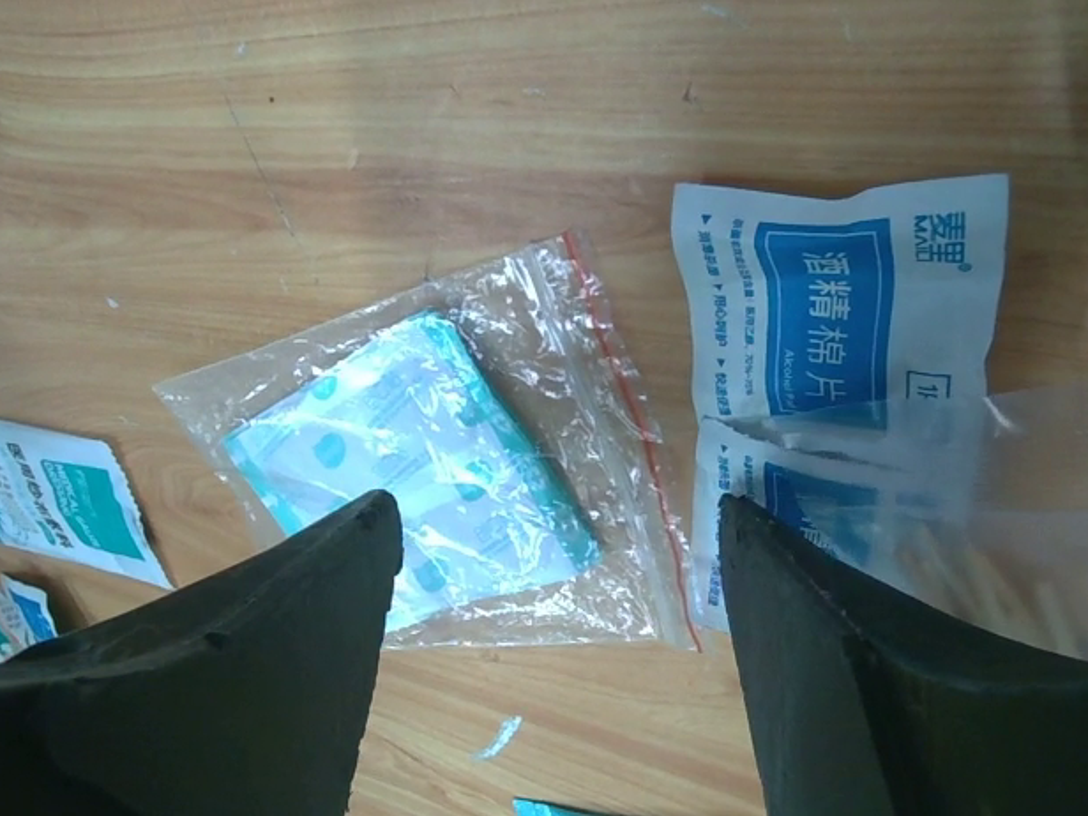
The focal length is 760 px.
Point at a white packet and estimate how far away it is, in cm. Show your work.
Position in the image: (839, 287)
Endpoints: (689, 301), (998, 292)
Span in the image = sqrt((998 - 689)^2 + (301 - 292)^2) = 309 px
Physical span ≈ 4.8 cm
Distance from the camera = focal length * physical span / span in the image = 760 * 4.8 / 309 = 11.8 cm
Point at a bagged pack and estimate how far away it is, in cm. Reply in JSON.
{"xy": [456, 398], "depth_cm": 16.1}
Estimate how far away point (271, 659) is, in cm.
9.1
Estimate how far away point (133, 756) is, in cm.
6.5
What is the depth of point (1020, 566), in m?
0.132
